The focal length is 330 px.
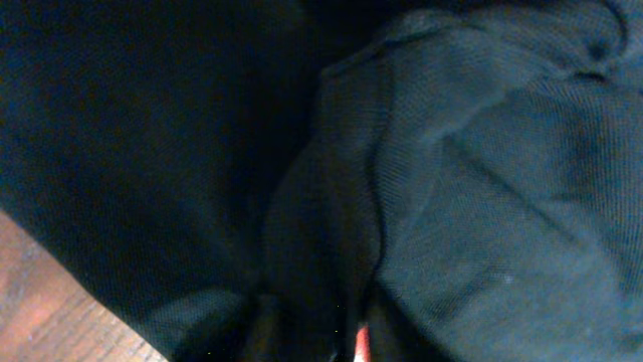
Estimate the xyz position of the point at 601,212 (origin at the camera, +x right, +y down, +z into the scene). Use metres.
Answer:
(0.100, 0.012, 0.114)

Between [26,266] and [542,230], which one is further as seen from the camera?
[542,230]

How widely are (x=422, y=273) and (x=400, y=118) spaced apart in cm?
5.2

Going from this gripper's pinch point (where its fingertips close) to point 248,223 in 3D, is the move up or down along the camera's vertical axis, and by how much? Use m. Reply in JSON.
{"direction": "up", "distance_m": 0.021}

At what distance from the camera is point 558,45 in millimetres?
102

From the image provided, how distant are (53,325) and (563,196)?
168 millimetres

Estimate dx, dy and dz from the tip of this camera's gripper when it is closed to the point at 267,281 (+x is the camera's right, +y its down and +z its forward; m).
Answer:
(-0.016, -0.003, 0.006)

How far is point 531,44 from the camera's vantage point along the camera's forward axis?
0.101m

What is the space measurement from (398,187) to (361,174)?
0.040ft

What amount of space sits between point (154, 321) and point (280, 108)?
0.073 meters

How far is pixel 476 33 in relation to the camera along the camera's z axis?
3.86 inches

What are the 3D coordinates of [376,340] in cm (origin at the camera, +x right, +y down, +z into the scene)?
(1.1, 3.1, 6.2)

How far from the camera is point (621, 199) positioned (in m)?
0.112

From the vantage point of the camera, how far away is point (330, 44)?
0.318 ft

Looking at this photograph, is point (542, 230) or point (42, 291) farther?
point (542, 230)

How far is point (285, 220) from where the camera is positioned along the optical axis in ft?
0.328

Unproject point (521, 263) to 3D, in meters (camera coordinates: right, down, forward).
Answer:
(0.071, 0.029, 0.113)

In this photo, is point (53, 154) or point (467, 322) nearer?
point (53, 154)

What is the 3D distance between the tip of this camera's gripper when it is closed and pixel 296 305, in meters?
0.009

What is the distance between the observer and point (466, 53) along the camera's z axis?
3.87 inches

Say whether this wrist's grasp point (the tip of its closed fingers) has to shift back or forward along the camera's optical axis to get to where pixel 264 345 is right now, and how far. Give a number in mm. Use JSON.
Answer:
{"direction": "back", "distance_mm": 31}

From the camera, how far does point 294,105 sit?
0.319ft

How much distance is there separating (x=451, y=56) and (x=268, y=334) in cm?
9.1

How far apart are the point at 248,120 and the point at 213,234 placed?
0.036 metres

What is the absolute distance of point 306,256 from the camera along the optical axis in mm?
100
